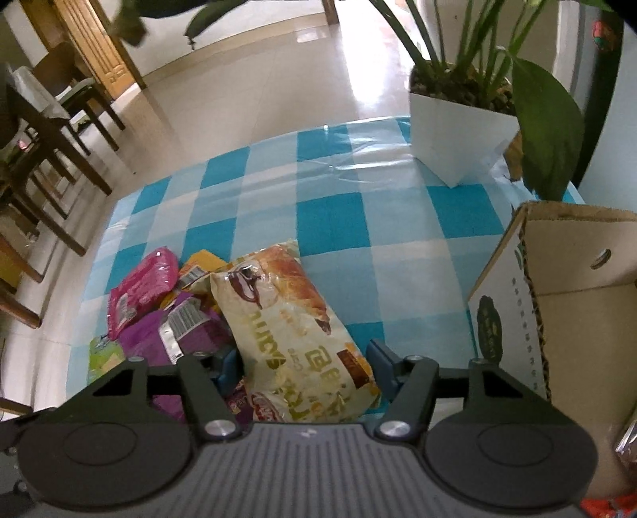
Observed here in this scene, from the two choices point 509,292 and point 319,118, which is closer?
point 509,292

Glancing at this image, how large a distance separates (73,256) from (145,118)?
1.03 meters

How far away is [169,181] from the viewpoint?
1.083 ft

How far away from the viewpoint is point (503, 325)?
0.391 ft

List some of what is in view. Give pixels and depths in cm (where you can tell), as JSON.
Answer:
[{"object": "cream-and-yellow croissant packet", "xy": [287, 315], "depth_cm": 12.6}, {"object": "orange packet", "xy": [203, 259], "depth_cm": 22.5}, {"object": "open cardboard box", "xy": [577, 319]}, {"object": "white plant pot", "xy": [454, 136], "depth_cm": 17.8}]

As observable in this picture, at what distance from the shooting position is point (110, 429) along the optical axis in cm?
4.7

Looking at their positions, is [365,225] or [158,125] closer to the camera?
[365,225]

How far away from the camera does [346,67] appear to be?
108.9 centimetres

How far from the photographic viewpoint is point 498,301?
0.12 metres

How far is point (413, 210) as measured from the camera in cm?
21.7

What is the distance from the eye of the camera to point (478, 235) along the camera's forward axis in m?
0.20

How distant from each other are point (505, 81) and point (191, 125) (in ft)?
4.17

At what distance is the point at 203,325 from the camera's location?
0.16m

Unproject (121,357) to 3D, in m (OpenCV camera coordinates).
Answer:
(-0.156, 0.070, 0.202)

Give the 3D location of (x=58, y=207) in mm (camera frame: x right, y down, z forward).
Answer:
(-1259, -328, 1057)

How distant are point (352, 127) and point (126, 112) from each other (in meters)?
2.33

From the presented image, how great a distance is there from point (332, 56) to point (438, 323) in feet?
5.03

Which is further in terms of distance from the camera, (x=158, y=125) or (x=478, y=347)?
(x=158, y=125)
